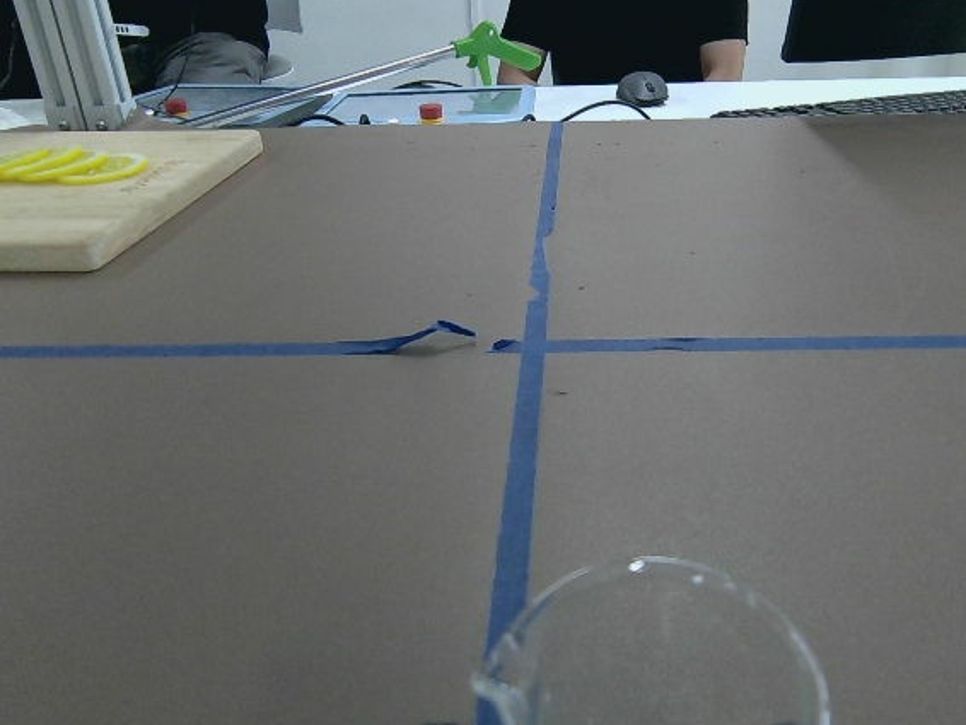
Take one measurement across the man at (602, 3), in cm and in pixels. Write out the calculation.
Actual size ≈ 47.6 cm
Edge pixels: (511, 3), (746, 3)
Apparent size = 746 - 511 = 235 px
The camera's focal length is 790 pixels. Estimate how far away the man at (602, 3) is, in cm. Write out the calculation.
Distance = focal length * actual size / apparent size = 790 * 47.6 / 235 = 160.0 cm
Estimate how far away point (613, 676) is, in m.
0.193
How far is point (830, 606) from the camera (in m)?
0.211
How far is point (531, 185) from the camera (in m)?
0.536
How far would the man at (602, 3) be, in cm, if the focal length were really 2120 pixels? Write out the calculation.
Distance = focal length * actual size / apparent size = 2120 * 47.6 / 235 = 429.4 cm
